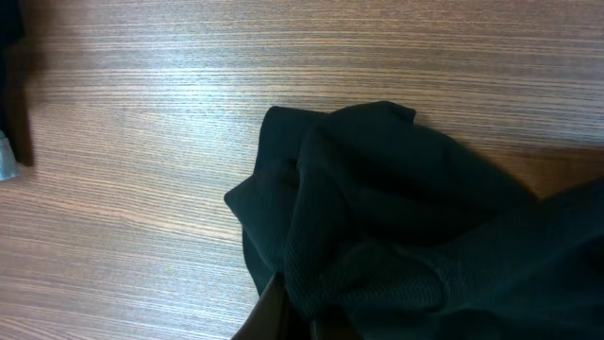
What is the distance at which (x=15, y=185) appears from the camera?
284 mm

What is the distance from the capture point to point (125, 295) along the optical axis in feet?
0.913

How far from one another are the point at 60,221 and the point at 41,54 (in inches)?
5.84

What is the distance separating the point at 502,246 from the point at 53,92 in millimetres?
366

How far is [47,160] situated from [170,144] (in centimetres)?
12.5

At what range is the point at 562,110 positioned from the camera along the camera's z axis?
200mm

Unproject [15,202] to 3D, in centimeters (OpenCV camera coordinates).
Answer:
(-27.1, 3.0, 28.6)

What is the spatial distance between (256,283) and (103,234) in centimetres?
14.8

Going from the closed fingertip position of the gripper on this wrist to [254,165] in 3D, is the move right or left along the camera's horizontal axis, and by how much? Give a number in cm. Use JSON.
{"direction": "left", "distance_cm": 3.7}

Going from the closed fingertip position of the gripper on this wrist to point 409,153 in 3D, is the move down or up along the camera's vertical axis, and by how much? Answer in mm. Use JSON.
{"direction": "up", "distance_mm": 45}

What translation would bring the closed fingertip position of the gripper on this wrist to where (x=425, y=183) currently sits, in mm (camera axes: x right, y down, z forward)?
(86, -25, 115)

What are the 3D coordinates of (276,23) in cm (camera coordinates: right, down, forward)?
(-1.9, -10.9, 22.4)

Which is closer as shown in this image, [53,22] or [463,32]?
[463,32]

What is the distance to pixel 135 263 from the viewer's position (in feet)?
0.892

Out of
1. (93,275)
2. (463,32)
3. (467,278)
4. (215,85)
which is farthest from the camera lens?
(93,275)

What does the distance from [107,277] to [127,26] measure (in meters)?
0.220

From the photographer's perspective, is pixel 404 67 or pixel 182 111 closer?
pixel 404 67

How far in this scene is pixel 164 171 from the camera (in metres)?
0.255

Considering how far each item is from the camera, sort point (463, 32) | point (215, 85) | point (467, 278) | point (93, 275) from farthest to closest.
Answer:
point (93, 275), point (215, 85), point (463, 32), point (467, 278)

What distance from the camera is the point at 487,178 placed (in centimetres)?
20.8

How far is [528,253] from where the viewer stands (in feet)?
0.603

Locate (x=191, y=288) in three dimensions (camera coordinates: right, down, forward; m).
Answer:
(-0.097, 0.103, 0.266)

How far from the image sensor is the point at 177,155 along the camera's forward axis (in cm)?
25.1

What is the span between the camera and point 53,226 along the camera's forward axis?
0.926 feet

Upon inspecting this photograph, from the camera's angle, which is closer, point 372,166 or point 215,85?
point 372,166

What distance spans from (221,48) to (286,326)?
0.721 feet

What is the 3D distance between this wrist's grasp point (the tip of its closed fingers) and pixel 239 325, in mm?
201
